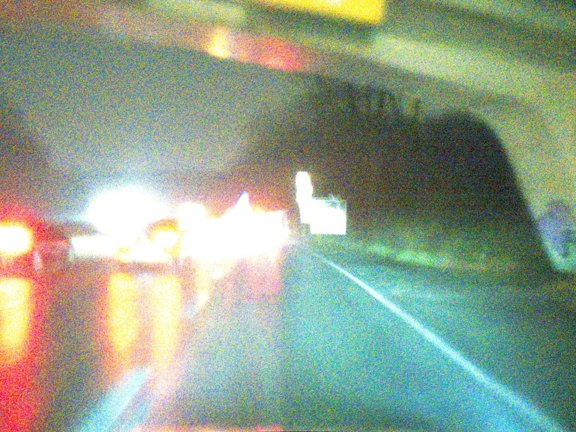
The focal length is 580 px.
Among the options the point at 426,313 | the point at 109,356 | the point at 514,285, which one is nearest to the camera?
the point at 109,356

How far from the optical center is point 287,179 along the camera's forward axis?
136 feet

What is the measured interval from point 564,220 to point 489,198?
674 centimetres

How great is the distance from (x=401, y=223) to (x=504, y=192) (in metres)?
4.92

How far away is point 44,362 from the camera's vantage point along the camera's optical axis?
6113 millimetres

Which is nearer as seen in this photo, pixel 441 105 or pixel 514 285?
pixel 514 285

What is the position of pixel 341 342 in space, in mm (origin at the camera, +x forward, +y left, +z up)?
(7152, -663, -1488)

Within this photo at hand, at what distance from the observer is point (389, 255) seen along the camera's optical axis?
87.7ft

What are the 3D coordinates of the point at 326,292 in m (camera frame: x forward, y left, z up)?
(11.48, -0.76, -1.45)

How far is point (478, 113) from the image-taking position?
58.1ft

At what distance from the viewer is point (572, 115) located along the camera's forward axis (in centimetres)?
1645

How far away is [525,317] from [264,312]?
446 centimetres

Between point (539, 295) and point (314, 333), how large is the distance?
25.0 ft

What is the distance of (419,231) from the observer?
25312 millimetres

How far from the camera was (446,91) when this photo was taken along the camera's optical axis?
16096 mm

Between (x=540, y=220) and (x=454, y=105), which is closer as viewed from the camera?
(x=454, y=105)

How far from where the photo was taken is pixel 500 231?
68.6ft

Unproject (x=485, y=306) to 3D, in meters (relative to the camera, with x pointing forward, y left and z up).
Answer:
(11.11, -3.80, -1.65)

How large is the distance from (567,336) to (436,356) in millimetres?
2964

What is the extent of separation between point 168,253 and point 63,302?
17.6 ft

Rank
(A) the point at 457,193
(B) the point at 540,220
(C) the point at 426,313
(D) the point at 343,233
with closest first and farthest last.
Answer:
(C) the point at 426,313, (B) the point at 540,220, (A) the point at 457,193, (D) the point at 343,233

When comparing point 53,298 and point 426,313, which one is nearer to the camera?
point 426,313

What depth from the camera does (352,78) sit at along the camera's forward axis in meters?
15.9
